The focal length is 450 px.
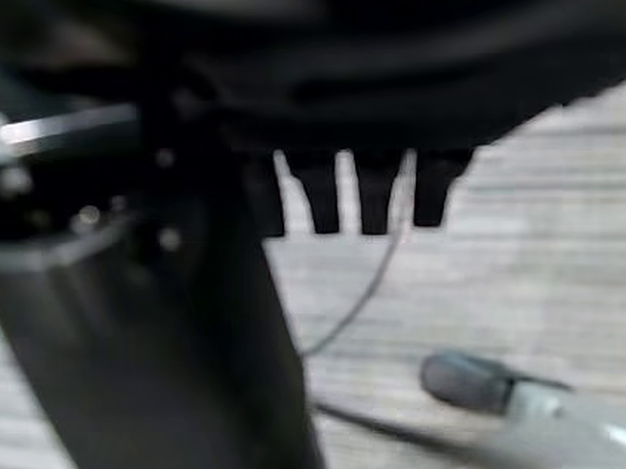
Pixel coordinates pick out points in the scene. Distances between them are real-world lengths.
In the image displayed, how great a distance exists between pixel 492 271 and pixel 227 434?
0.565 metres

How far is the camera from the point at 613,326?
1.710ft

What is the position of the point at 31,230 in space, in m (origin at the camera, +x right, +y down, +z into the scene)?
(-0.037, -0.001, 0.065)

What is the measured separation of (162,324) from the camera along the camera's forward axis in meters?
0.063

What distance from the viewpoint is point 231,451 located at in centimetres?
7.4

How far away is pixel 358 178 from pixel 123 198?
71mm

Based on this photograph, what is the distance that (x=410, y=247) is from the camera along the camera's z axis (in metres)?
0.613

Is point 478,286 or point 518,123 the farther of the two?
point 478,286

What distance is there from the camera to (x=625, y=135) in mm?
537

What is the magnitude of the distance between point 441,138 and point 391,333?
567 mm

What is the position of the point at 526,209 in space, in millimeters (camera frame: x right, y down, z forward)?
(290, -35, 569)

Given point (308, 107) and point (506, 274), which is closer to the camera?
point (308, 107)

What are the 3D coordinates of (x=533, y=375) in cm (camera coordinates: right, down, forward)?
(28.7, 18.2, 54.3)

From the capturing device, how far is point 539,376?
0.543 meters

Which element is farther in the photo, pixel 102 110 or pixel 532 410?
pixel 532 410

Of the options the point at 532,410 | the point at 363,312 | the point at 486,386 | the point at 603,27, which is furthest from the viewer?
the point at 363,312

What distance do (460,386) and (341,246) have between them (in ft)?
0.812

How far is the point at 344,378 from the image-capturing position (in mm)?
623

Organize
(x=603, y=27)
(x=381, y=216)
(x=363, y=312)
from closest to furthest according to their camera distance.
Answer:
(x=603, y=27)
(x=381, y=216)
(x=363, y=312)

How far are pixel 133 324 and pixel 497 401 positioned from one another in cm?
51.9

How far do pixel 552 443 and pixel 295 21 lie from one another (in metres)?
0.270

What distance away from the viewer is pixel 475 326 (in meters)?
0.575

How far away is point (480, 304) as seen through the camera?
0.576 meters
